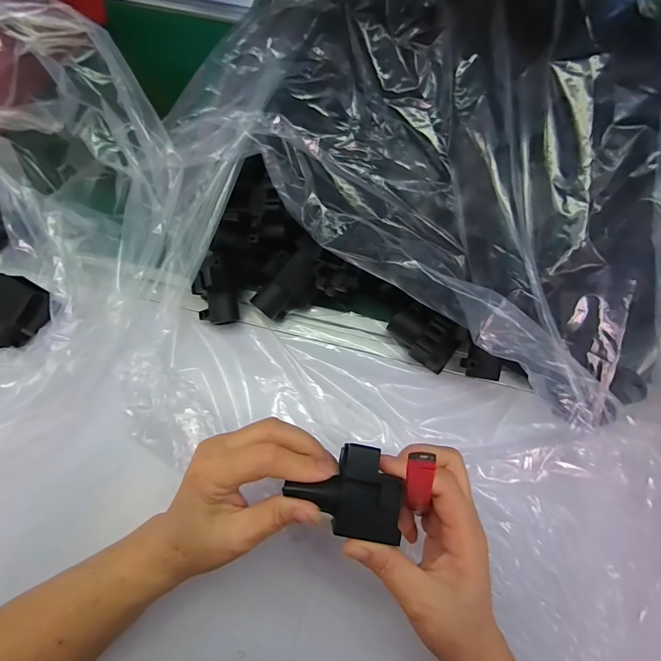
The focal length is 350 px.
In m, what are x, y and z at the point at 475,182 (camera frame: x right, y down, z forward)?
(0.118, -0.120, 0.287)

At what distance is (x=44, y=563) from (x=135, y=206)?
35.4cm

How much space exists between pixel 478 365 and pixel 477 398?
0.046 meters

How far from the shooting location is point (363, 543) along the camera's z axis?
19.9 cm

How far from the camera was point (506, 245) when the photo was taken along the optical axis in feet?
0.865

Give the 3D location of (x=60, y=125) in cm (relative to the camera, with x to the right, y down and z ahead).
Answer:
(-32.1, -24.4, 42.1)

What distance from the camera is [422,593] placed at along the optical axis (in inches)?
7.82

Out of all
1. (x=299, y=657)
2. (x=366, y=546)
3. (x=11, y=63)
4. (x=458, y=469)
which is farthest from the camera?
(x=11, y=63)

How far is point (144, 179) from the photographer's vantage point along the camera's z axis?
1.212 ft

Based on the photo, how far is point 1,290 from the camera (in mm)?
329

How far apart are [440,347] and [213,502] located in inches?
9.23

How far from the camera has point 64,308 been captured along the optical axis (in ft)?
1.037

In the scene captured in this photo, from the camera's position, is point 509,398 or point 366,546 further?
point 509,398

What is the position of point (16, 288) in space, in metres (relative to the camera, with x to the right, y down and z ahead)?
(-0.294, -0.039, 0.331)

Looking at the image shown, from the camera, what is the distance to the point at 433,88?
0.306m

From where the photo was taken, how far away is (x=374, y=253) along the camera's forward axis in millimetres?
291

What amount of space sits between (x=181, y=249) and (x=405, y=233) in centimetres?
22.7

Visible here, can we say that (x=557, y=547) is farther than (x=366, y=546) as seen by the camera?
Yes

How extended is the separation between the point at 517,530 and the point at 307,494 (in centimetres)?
21.9

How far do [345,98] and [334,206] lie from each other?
86mm

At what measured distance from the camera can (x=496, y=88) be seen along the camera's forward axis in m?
0.271

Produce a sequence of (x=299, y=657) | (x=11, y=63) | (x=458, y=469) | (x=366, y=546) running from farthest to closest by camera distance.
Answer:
1. (x=11, y=63)
2. (x=299, y=657)
3. (x=458, y=469)
4. (x=366, y=546)
